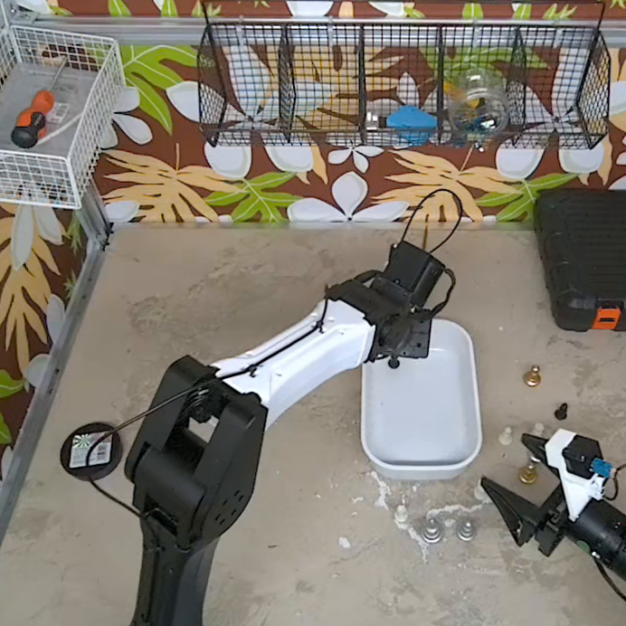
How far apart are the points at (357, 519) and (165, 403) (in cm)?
44.0
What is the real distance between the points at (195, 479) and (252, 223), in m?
0.824
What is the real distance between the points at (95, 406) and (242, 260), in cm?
35.0
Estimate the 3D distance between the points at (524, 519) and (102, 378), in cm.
68.4
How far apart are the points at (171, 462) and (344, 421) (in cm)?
46.8
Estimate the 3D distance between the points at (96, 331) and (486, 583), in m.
0.723
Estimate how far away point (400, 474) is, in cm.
93.1
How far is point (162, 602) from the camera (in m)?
0.592
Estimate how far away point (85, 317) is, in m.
1.121
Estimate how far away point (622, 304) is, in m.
1.033
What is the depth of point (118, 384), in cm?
103.3
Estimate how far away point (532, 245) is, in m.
1.208
